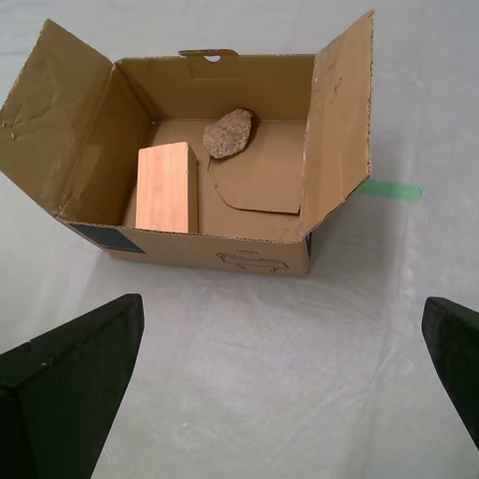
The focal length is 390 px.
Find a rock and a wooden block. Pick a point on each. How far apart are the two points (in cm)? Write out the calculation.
Rock: at (227, 137), depth ≈ 44.9 cm
Wooden block: at (167, 167), depth ≈ 42.3 cm
Gap in the image plane ≈ 7.5 cm
Depth gap = 44.9 − 42.3 = 2.6 cm
Total distance = √(gap in the image plane² + depth gap²) = √(7.5² + 2.6²) = 7.9 cm
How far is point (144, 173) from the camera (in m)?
0.43
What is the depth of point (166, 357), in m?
0.39
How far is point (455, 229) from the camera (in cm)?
38.2
